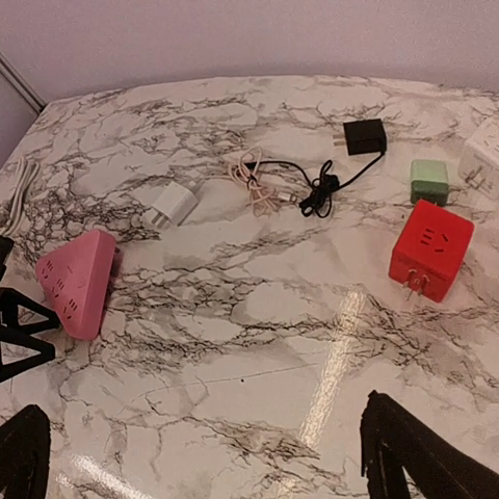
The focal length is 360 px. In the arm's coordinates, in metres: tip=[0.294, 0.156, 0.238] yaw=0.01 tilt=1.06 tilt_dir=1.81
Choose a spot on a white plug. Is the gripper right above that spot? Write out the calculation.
White plug: at (168, 203)
Spot straight below the gripper: (299, 436)
Gap right in the image ≈ -0.121 m
Gap up in the image ≈ 0.272 m
Image right, in the arm's axes = (cos(yaw), sin(yaw)) = (cos(0.01), sin(0.01)) = (1.000, 0.010)
Image up, in the arm's axes = (-sin(yaw), cos(yaw)) = (-0.010, 1.000)
Move = gap right · image right + gap up · image up = -0.121 · (1.000, 0.010) + 0.272 · (-0.010, 1.000) = (-0.124, 0.271) m
New position = tip + move = (0.294, 0.156) + (-0.124, 0.271) = (0.170, 0.427) m
Distance to move = √((-0.124)² + 0.271²) = 0.298 m
Lined up (within 0.02 m)? 0.298 ≥ 0.02, so no
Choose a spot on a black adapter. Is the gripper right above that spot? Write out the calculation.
Black adapter: at (363, 135)
Spot straight below the gripper: (299, 436)
Gap right in the image ≈ 0.125 m
Gap up in the image ≈ 0.301 m
Image right, in the arm's axes = (cos(yaw), sin(yaw)) = (cos(0.01), sin(0.01)) = (1.000, 0.010)
Image up, in the arm's axes = (-sin(yaw), cos(yaw)) = (-0.010, 1.000)
Move = gap right · image right + gap up · image up = 0.125 · (1.000, 0.010) + 0.301 · (-0.010, 1.000) = (0.122, 0.302) m
New position = tip + move = (0.294, 0.156) + (0.122, 0.302) = (0.416, 0.458) m
Distance to move = √(0.122² + 0.302²) = 0.326 m
Lined up (within 0.02 m)? 0.326 ≥ 0.02, so no
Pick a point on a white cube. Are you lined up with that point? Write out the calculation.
White cube: at (490, 156)
Spot straight below the gripper: (299, 436)
Gap right in the image ≈ 0.239 m
Gap up in the image ≈ 0.208 m
Image right, in the arm's axes = (cos(yaw), sin(yaw)) = (cos(0.01), sin(0.01)) = (1.000, 0.010)
Image up, in the arm's axes = (-sin(yaw), cos(yaw)) = (-0.010, 1.000)
Move = gap right · image right + gap up · image up = 0.239 · (1.000, 0.010) + 0.208 · (-0.010, 1.000) = (0.237, 0.210) m
New position = tip + move = (0.294, 0.156) + (0.237, 0.210) = (0.531, 0.366) m
Distance to move = √(0.237² + 0.210²) = 0.317 m
Lined up (within 0.02 m)? 0.317 ≥ 0.02, so no
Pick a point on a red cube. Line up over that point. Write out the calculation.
Red cube: at (430, 250)
Spot straight below the gripper: (299, 436)
Gap right in the image ≈ 0.135 m
Gap up in the image ≈ 0.125 m
Image right, in the arm's axes = (cos(yaw), sin(yaw)) = (cos(0.01), sin(0.01)) = (1.000, 0.010)
Image up, in the arm's axes = (-sin(yaw), cos(yaw)) = (-0.010, 1.000)
Move = gap right · image right + gap up · image up = 0.135 · (1.000, 0.010) + 0.125 · (-0.010, 1.000) = (0.134, 0.126) m
New position = tip + move = (0.294, 0.156) + (0.134, 0.126) = (0.428, 0.282) m
Distance to move = √(0.134² + 0.126²) = 0.184 m
Already lined up (within 0.02 m)? 0.184 ≥ 0.02, so no
